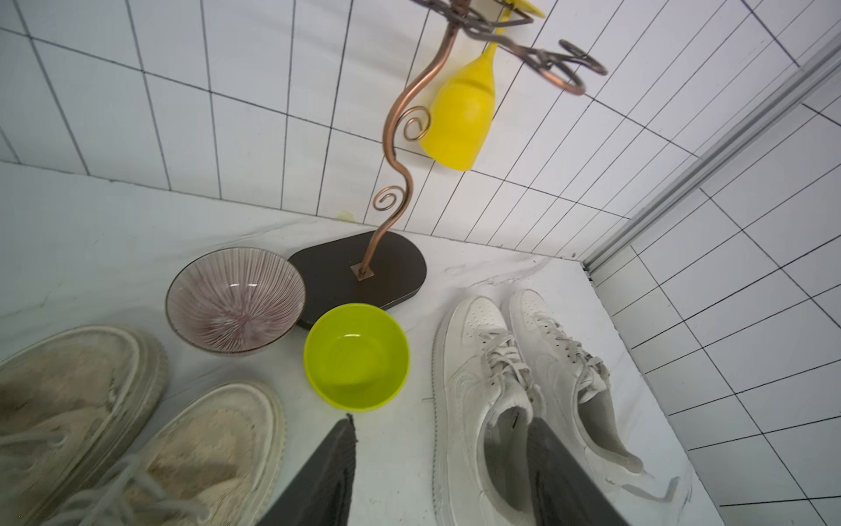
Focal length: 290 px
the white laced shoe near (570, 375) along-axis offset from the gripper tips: 19.7 centimetres
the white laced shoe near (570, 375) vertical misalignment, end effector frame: 18.3 centimetres down
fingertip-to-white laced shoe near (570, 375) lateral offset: 16.5 centimetres to the right
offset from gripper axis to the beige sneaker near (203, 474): 16.8 centimetres to the left, 13.7 centimetres down
